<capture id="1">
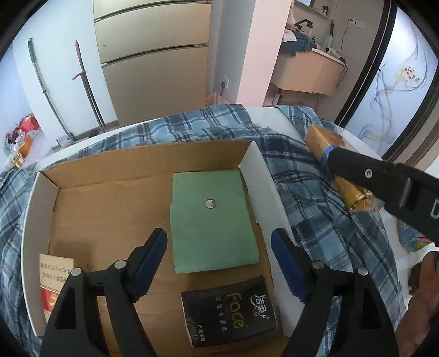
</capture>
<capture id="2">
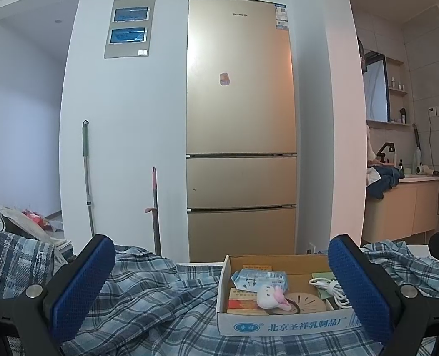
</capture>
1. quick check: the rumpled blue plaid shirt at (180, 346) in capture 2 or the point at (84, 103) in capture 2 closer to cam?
The rumpled blue plaid shirt at (180, 346) in capture 2
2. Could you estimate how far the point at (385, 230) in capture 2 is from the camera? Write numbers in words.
Fifty-four inches
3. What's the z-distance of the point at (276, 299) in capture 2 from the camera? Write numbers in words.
Twelve inches
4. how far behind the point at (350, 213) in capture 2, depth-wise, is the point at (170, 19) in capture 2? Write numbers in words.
Nine inches
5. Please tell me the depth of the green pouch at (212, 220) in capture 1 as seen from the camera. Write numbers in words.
Six inches
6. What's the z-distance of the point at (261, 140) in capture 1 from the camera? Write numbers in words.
Seven inches
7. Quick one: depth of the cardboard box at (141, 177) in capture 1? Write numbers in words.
Six inches
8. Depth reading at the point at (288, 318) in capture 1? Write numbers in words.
Four inches
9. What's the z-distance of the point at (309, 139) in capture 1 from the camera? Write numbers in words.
Five inches
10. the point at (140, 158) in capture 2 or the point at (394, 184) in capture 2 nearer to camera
The point at (394, 184) in capture 2
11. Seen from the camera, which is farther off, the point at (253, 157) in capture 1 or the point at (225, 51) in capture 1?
The point at (225, 51) in capture 1
